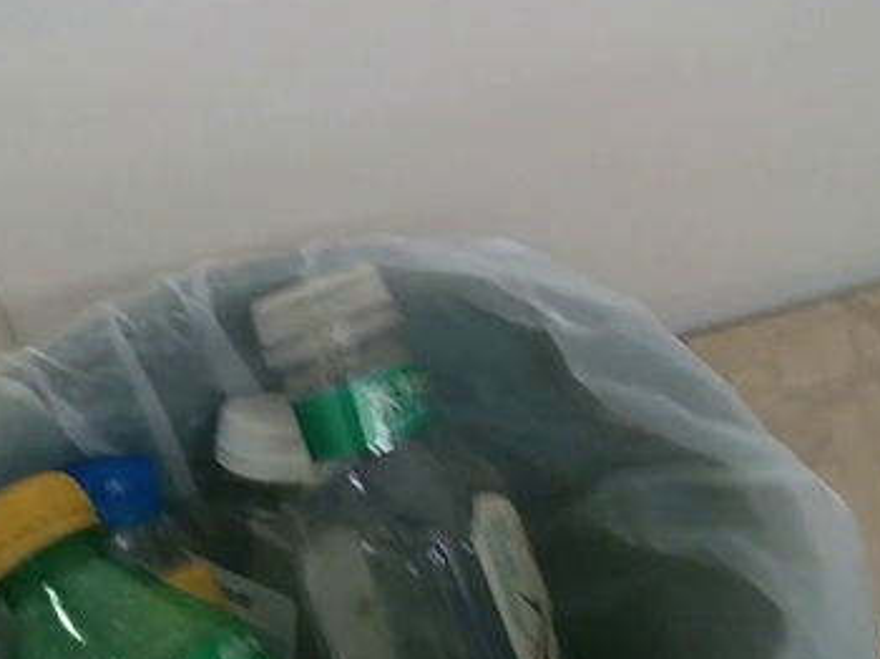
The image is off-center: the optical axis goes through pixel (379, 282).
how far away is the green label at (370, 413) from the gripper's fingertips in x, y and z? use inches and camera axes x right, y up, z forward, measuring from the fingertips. (-0.1, -0.1, 7.2)
